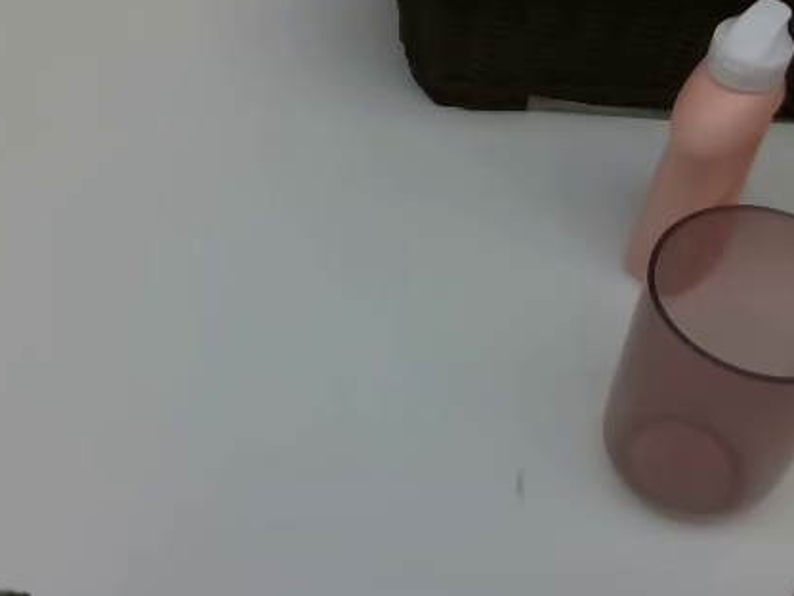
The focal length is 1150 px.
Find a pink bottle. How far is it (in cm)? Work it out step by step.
Pixel: (716, 140)
Opposite edges: (670, 122), (755, 160)
Size in the image = √((755 - 670)² + (160 - 122)²) = 93 px
Real size ≈ 3.4 cm
Distance = focal length · real size / size in the image = 1150 · 3.4 / 93 = 42.0 cm
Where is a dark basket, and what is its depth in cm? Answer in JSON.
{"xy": [659, 6], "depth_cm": 46.4}
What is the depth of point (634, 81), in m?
0.507
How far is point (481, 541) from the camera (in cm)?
40.3
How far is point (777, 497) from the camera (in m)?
0.420
